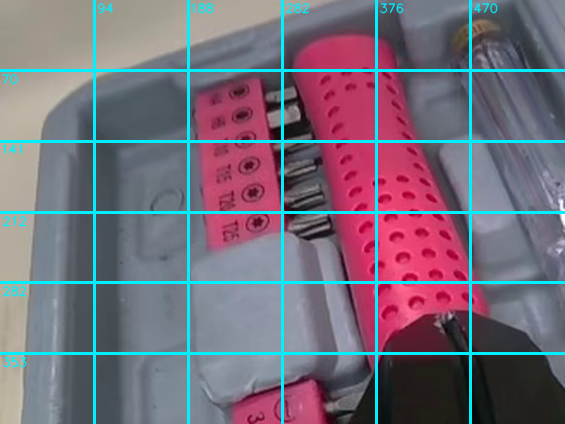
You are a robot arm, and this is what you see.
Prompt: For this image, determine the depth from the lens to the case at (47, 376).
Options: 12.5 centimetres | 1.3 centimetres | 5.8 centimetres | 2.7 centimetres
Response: 12.5 centimetres

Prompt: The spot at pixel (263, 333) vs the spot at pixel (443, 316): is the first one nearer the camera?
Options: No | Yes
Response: No

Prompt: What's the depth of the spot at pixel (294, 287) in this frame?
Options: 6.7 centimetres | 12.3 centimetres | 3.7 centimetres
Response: 12.3 centimetres

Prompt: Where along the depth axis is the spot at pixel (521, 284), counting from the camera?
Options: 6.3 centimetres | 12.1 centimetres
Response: 12.1 centimetres

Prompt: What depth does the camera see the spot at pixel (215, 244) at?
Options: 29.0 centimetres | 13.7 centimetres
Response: 13.7 centimetres

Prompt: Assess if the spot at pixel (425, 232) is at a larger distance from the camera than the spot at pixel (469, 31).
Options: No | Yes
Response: No

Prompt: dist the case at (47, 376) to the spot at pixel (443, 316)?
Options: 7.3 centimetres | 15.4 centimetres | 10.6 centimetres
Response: 7.3 centimetres

